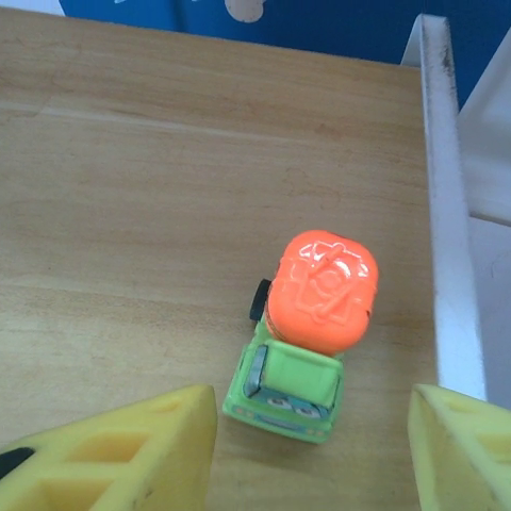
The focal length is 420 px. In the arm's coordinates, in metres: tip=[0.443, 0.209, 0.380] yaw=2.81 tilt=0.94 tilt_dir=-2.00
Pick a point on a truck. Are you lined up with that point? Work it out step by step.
Truck: at (311, 313)
Spot straight below the gripper: (313, 405)
Gap right in the image ~ -0.001 m
Gap up in the image ~ 0.020 m
Image right, in the arm's axes = (cos(yaw), sin(yaw)) = (cos(2.81), sin(2.81)) = (-0.946, 0.326)
Image up, in the arm's axes = (-sin(yaw), cos(yaw)) = (-0.326, -0.946)
Move = gap right * image right + gap up * image up = -0.001 * (-0.946, 0.326) + 0.020 * (-0.326, -0.946) = (-0.006, -0.019) m
New position = tip + move = (0.443, 0.209) + (-0.006, -0.019) = (0.437, 0.190) m
Distance to move = sqrt((-0.006)**2 + (-0.019)**2) = 0.01992 m
Lined up (within 0.02 m)? 0.01992 < 0.02, so yes
